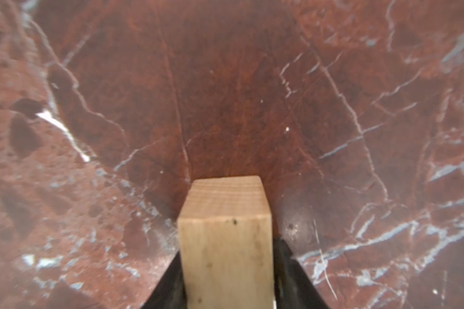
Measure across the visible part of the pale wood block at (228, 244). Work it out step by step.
Real size ≈ 2.9 cm
Edges: (180, 247), (272, 242)
Size in the image = √((272 − 180)² + (247 − 242)²) = 92 px
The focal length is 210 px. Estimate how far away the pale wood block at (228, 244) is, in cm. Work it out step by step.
Distance = focal length × real size ÷ size in the image = 210 × 2.9 ÷ 92 = 6.6 cm
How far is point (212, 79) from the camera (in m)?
0.084
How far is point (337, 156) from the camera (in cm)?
9.0
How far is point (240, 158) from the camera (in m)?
0.090
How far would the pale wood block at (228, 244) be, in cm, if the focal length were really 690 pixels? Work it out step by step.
Distance = focal length × real size ÷ size in the image = 690 × 2.9 ÷ 92 = 21.8 cm
